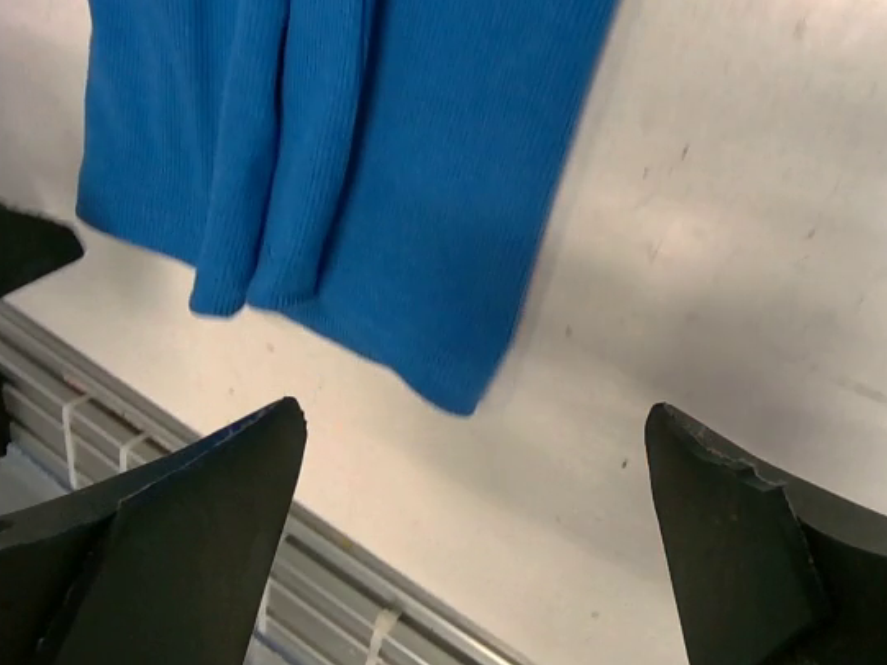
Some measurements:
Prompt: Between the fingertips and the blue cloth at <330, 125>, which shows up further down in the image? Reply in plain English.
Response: In the image, the fingertips appear further down.

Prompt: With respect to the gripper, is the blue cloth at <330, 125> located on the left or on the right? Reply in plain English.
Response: From the hand's current position, the blue cloth at <330, 125> is to the left.

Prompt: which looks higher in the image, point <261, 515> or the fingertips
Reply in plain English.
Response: The fingertips are higher in the image.

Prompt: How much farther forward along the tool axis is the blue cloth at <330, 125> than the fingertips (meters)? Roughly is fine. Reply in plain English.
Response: The blue cloth at <330, 125> lies ahead of the gripper tips, along the gripper axis, by 0.08 m.

